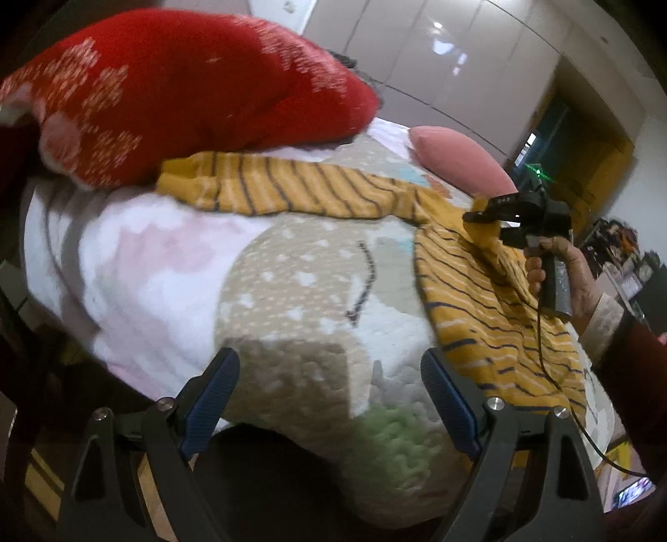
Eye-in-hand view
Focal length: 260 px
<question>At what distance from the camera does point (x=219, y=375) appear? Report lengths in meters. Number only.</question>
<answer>0.090</answer>
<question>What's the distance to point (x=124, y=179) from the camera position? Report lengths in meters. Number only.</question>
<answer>0.183</answer>
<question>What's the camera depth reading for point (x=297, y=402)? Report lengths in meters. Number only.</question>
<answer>0.160</answer>
